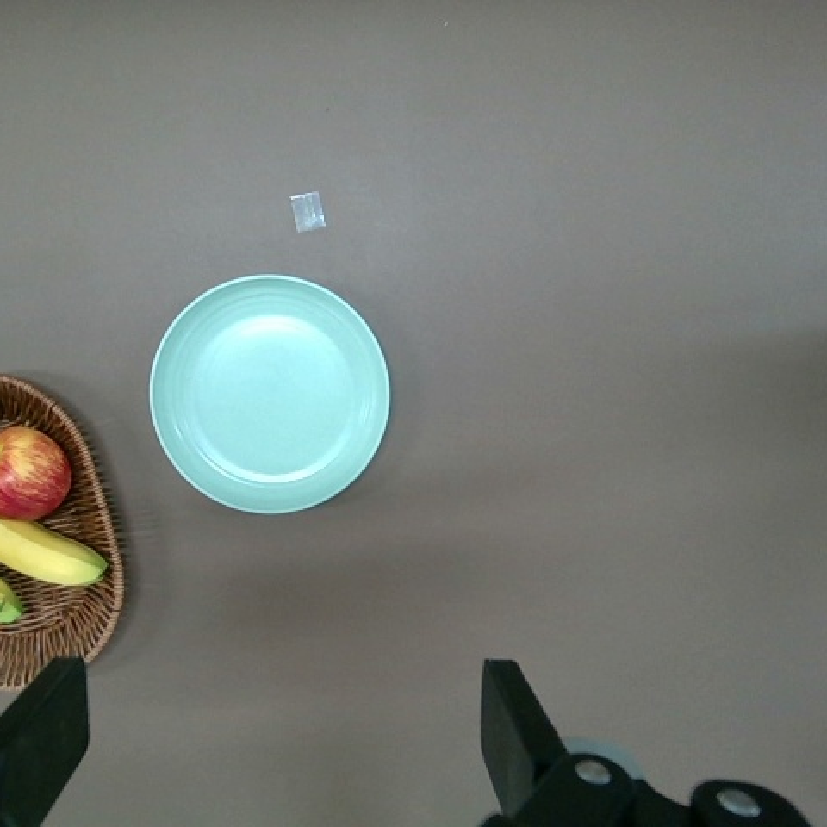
> Which is less likely to get stuck when fed through a small hole, the pale mint-green plate near column 267, row 371 or the red apple?
The red apple
> If a list named the pale mint-green plate near column 267, row 371 as the bulky one and the red apple as the compact one, would the list contain an error?
No
> To centre the red apple in a zoomed-in view, which direction should the view window pan, right or left?
Left
